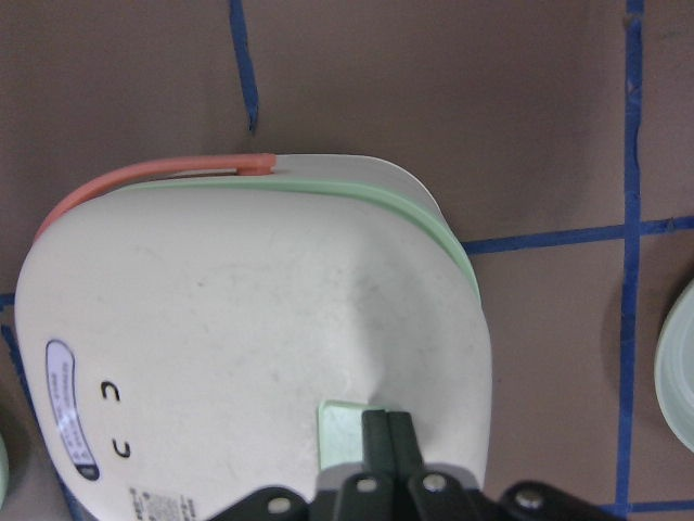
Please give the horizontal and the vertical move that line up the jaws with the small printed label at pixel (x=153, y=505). 93 mm left, 46 mm down.
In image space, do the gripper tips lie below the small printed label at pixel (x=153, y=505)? No.
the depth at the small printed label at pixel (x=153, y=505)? ~206 mm.
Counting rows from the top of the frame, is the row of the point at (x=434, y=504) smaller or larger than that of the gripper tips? Larger.
